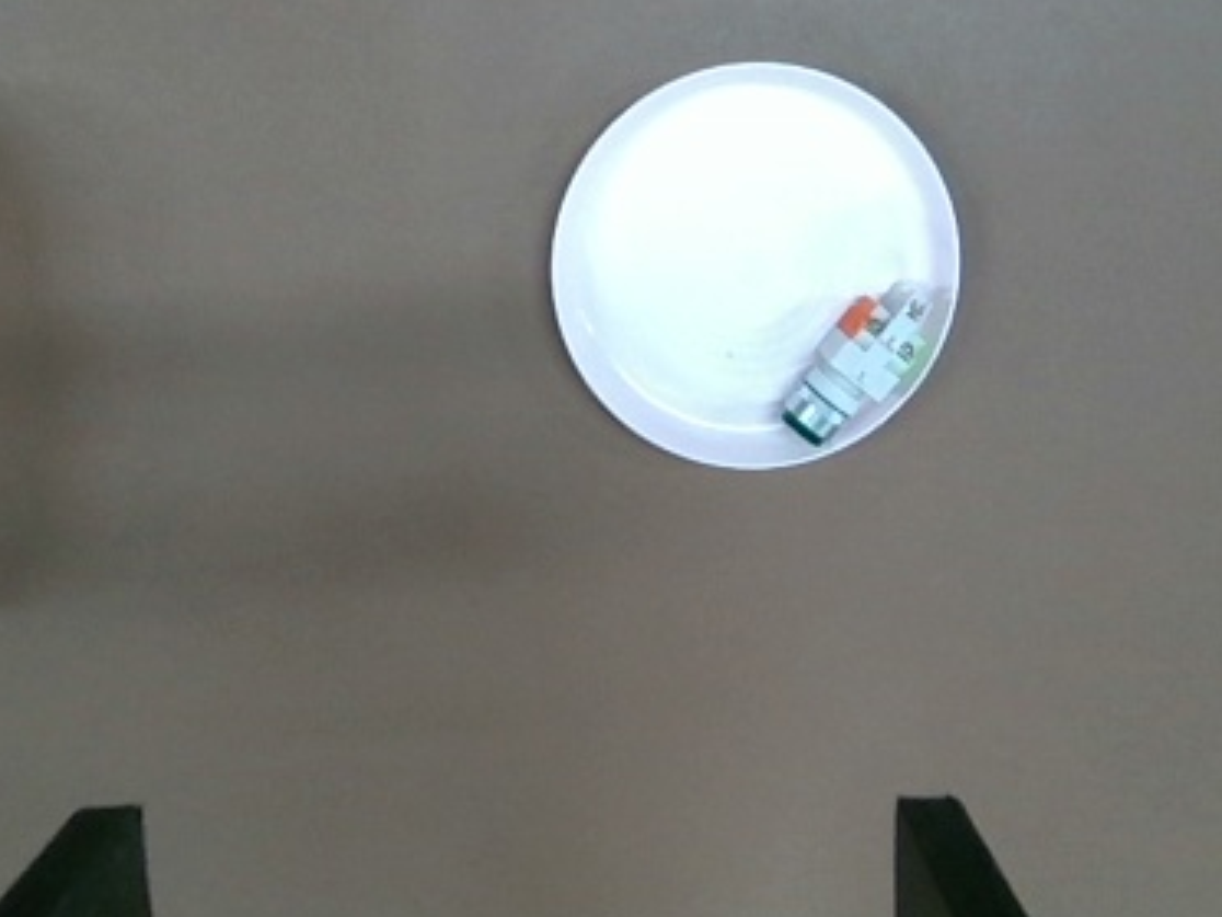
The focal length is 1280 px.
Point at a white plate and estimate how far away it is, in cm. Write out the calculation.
Location: (753, 195)
Endpoints: (675, 450), (831, 77)
Span in pixels = sqrt((831 - 675)**2 + (450 - 77)**2) = 404 px
Physical span ~ 18.4 cm
Distance = focal length * physical span / span in pixels = 1280 * 18.4 / 404 = 58.3 cm
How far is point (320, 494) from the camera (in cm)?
61.5
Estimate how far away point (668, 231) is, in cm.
58.7
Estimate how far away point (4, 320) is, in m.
0.603
